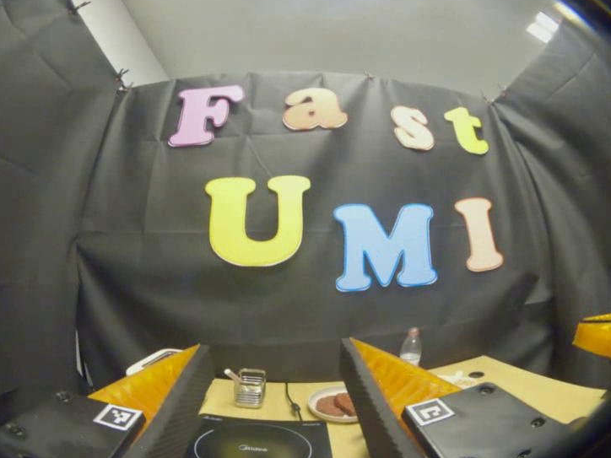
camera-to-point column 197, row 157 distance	894 millimeters
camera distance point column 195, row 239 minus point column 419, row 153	-154 millimeters
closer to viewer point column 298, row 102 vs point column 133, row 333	Point column 133, row 333
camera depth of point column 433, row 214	901 millimeters
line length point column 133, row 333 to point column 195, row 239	448 millimeters
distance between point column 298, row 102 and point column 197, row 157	490 millimeters
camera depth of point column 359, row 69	2150 millimeters
